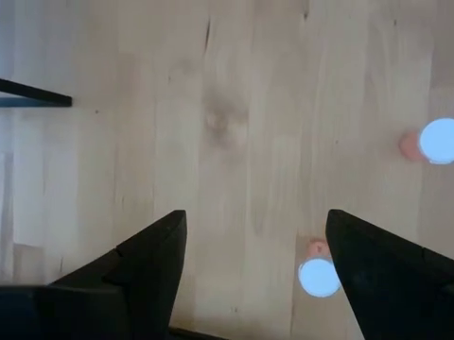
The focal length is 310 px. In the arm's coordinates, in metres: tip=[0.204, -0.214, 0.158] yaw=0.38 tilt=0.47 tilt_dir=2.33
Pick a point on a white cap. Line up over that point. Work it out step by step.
White cap: at (445, 138)
Where the gripper would land: (271, 210)
Error right in the picture ≈ 0.105 m
Error up in the picture ≈ 0.045 m
Picture right, in the arm's axes = (cos(yaw), sin(yaw)) = (cos(0.38), sin(0.38)) = (0.929, 0.371)
Picture up, in the arm's axes = (-sin(yaw), cos(yaw)) = (-0.371, 0.929)
Move = error right × picture right + error up × picture up = 0.105 × (0.929, 0.371) + 0.045 × (-0.371, 0.929) = (0.081, 0.081) m
New position = tip + move = (0.204, -0.214) + (0.081, 0.081) = (0.285, -0.133) m
Length of the move = √(0.081² + 0.081²) = 0.115 m
Lined up before moving (within 0.02 m)? 0.115 ≥ 0.02, so no
